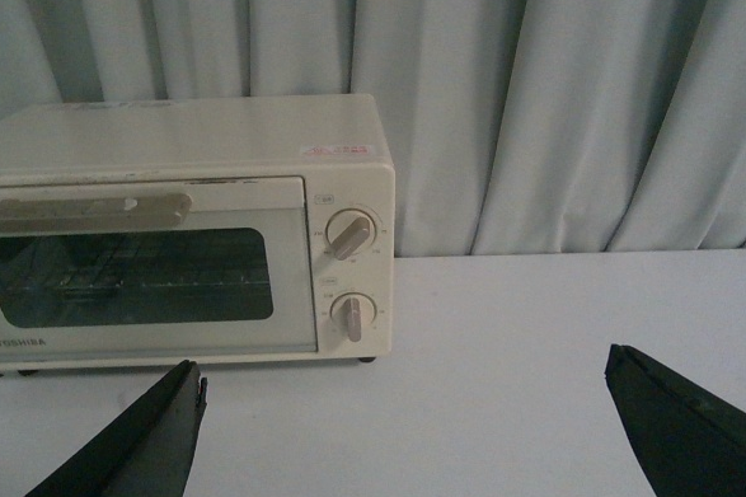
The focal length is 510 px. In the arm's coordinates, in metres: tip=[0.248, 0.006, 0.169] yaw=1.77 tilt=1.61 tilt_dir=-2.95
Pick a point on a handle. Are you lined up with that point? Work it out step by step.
Handle: pixel (85, 210)
Spot straight below the gripper: below the image
Gap right in the image ~ -0.182 m
Gap up in the image ~ 0.235 m
Image right, in the arm's axes = (cos(yaw), sin(yaw)) = (cos(1.77), sin(1.77)) = (-0.198, 0.980)
Image up, in the arm's axes = (-sin(yaw), cos(yaw)) = (-0.980, -0.198)
Move = gap right * image right + gap up * image up = -0.182 * (-0.198, 0.980) + 0.235 * (-0.980, -0.198) = (-0.194, -0.225) m
Goal = tip + move = (0.248, 0.006) + (-0.194, -0.225) = (0.054, -0.219) m
Length of the move = sqrt((-0.194)**2 + (-0.225)**2) = 0.297 m
Lined up (within 0.02 m)? 0.297 >= 0.02, so no
